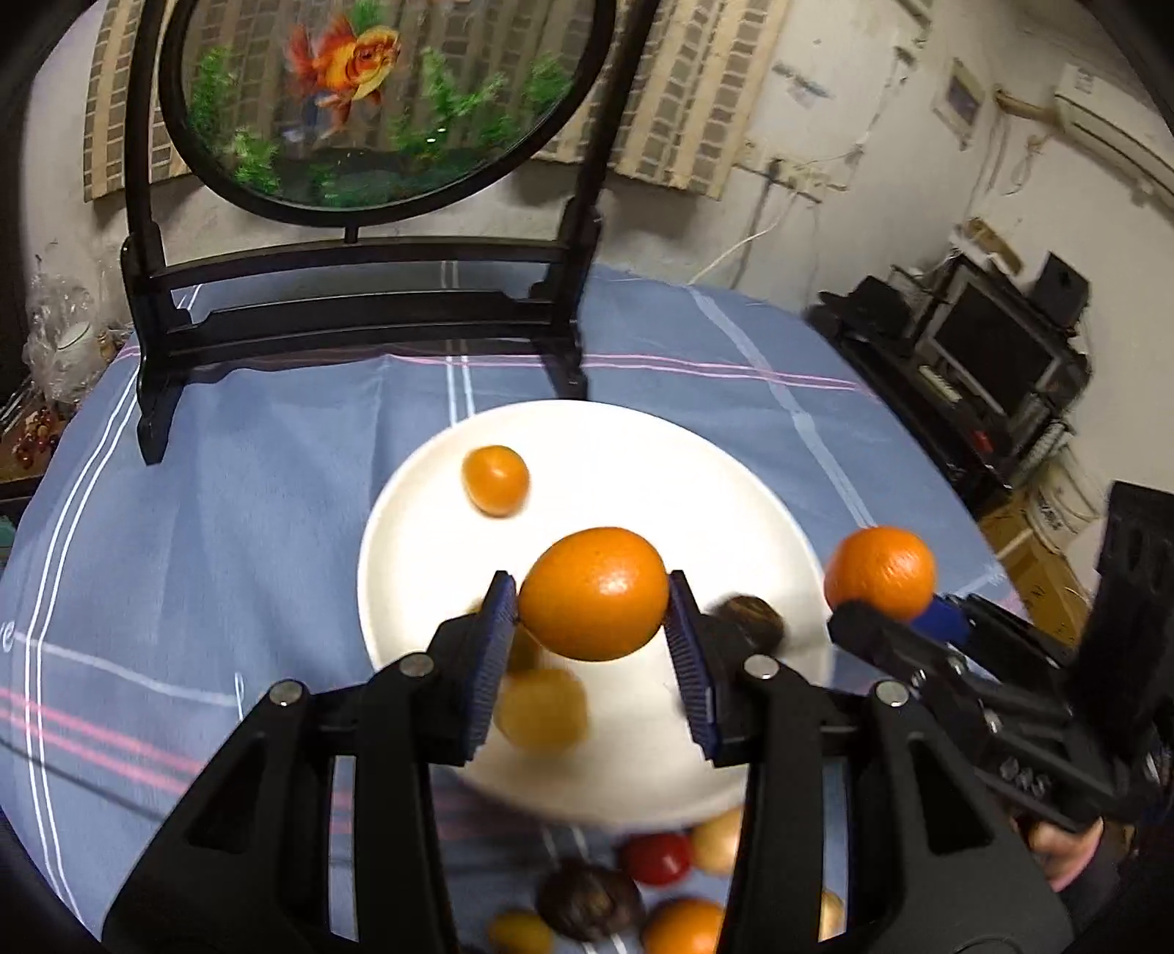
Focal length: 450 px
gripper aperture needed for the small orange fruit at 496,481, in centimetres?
3.7 centimetres
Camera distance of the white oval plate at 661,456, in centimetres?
30.3 centimetres
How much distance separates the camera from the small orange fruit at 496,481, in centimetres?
23.8 centimetres
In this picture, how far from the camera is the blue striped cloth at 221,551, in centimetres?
18.2 centimetres
